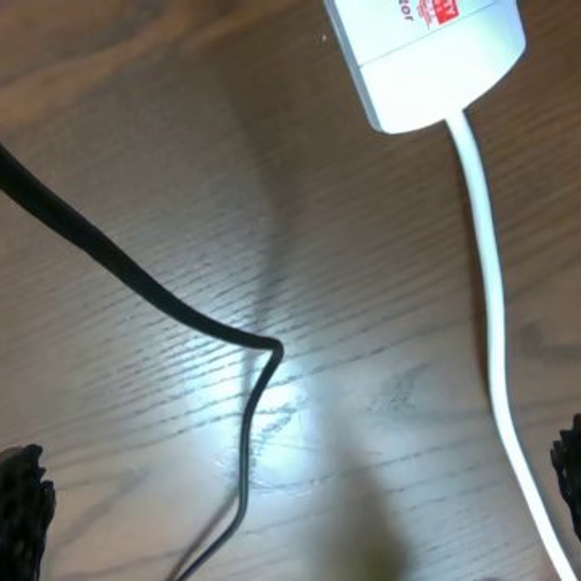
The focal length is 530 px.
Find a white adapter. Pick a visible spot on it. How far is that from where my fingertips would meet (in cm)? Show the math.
Where the fingertips would meet: pixel (281, 480), depth ≈ 9.5 cm
White adapter: pixel (433, 49), depth ≈ 19.1 cm
Forward = object depth − fingertip depth = 19.1 − 9.5 = 9.6 cm
Right of the fingertips ≈ 5.6 cm
Down from the fingertips ≈ -12.2 cm
Distance = √(forward² + right² + down²) = √(9.6² + 5.6² + (-12.2)²) = 16.5 cm
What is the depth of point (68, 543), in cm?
29.8
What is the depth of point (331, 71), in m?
0.218
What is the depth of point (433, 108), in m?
0.199
